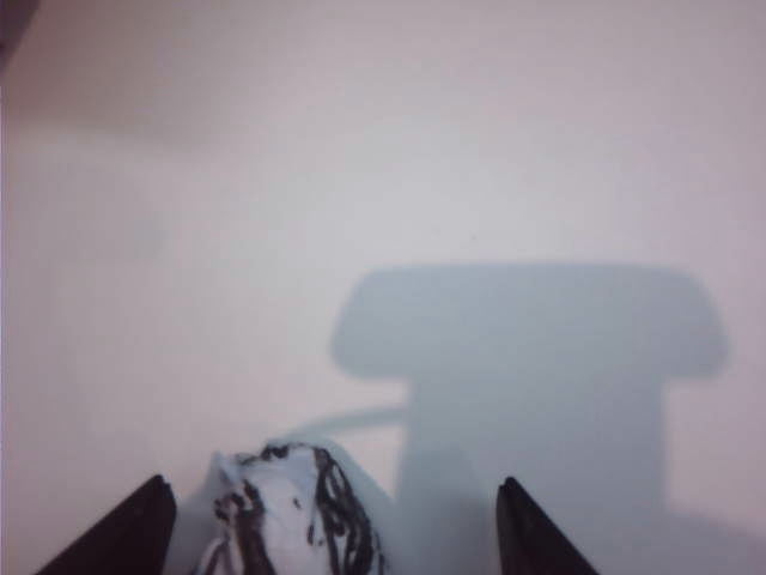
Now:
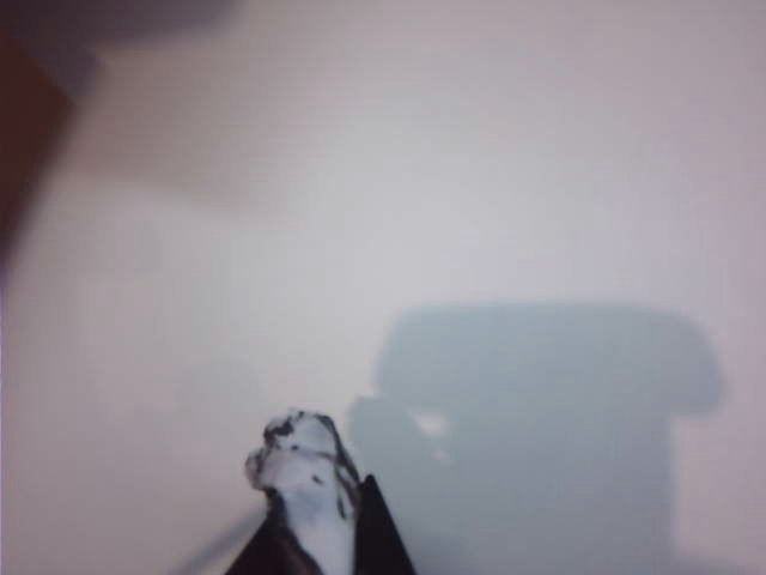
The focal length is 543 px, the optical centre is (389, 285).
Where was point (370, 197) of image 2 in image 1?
[317, 119]
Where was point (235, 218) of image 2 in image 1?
[162, 149]
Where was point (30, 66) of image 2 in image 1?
out of view
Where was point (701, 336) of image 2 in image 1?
[693, 261]
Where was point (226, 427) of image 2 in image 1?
[160, 385]
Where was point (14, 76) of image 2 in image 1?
out of view
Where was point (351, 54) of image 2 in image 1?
out of view
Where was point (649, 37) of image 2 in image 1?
out of view
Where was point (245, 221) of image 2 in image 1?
[175, 151]
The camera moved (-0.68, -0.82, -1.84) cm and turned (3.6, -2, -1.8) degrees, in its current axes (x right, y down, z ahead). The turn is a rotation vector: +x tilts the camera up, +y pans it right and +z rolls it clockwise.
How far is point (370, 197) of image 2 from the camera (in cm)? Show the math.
Same point in image 1: (317, 119)
Lens distortion: small
Without the rotation = (317, 119) rotated by (-3.6, 2, 1.8) degrees = (342, 154)
Parallax in y = 154 − 197 = -43 px
Pixels from centre = 154 − 285 = -131 px
Depth = (focal length × move down − pixels from centre × move ahead) ÷ parallax = (543 × (-0.82) − (-131) × (-1.84)) ÷ (-43) = (-445.26 − 241.04) ÷ (-43) = -686.3 ÷ (-43) = 16.0 cm
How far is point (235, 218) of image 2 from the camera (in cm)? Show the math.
Same point in image 1: (162, 149)
Lens distortion: small
Without the rotation = (162, 149) rotated by (-3.6, 2, 1.8) degrees = (191, 180)
Parallax in x = 191 − 235 = -44 px
Pixels from centre = 191 − 389 = -198 px
Depth = (focal length × move right − pixels from centre × move ahead) ÷ parallax = (543 × (-0.68) − (-198) × (-1.84)) ÷ (-44) = (-369.24 − 364.32) ÷ (-44) = -733.56 ÷ (-44) = 16.7 cm
